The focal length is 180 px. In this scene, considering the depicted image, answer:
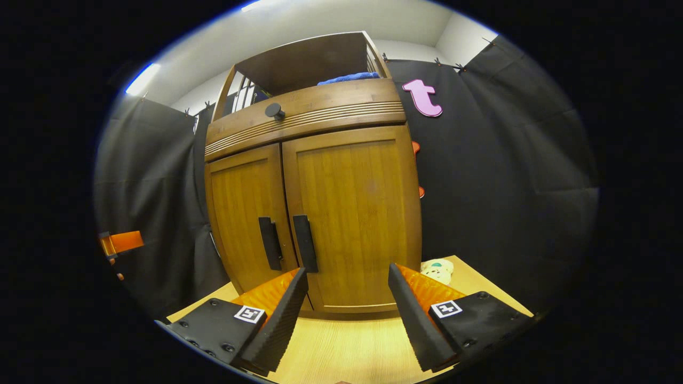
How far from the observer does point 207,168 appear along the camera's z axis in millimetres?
377

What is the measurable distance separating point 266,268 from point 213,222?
215mm

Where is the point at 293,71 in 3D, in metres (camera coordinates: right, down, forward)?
(-0.254, -0.723, 0.621)

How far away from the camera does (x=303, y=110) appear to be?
0.35 meters

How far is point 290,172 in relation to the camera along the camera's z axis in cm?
35.4

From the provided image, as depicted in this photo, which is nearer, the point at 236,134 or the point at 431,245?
the point at 236,134

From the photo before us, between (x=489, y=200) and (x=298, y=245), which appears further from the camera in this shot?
(x=489, y=200)

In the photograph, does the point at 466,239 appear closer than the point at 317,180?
No

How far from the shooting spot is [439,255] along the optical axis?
2.569ft

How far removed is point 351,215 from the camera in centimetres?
34.0

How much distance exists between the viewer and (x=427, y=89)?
0.71 m

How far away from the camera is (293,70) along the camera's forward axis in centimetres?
61.3

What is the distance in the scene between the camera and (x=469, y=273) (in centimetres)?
52.5

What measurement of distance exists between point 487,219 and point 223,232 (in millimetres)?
1169

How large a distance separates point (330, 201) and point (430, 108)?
0.84 m

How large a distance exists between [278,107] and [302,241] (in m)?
0.34

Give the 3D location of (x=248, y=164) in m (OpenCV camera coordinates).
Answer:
(-0.231, -0.089, 0.368)
